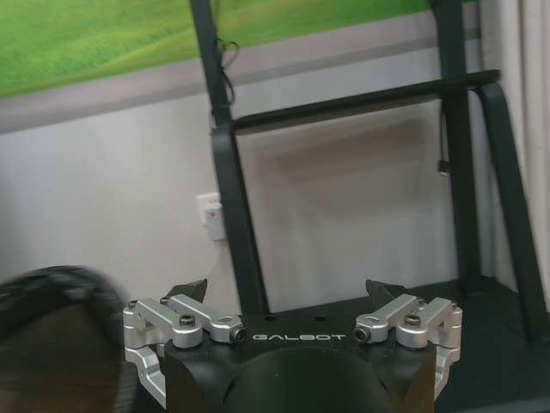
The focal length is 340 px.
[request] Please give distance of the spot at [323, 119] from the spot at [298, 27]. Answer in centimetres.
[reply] Roughly 28.4 cm in a straight line.
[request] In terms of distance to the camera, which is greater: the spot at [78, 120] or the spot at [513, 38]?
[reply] It would be the spot at [78, 120].
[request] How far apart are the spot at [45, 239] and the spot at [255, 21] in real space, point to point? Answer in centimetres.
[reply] Just about 82.2 cm.
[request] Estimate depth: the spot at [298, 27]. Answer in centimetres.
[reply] Around 82.4 cm.
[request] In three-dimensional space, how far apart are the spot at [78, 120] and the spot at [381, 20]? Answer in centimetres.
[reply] Close to 81.0 cm.
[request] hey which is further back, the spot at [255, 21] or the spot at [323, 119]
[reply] The spot at [255, 21] is the more distant one.
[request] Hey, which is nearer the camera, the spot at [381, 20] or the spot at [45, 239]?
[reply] The spot at [381, 20] is closer to the camera.
